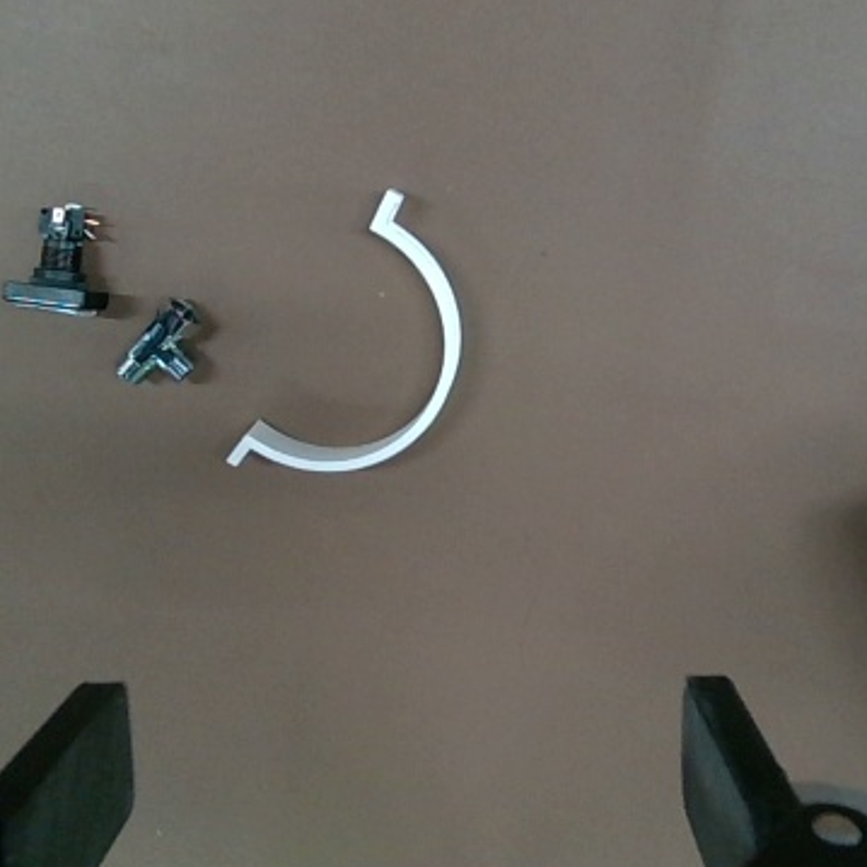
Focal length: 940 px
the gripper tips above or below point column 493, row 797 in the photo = above
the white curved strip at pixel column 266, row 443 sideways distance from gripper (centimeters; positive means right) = -12
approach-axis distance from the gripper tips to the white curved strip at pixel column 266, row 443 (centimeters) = 41
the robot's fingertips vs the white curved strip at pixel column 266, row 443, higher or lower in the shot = lower
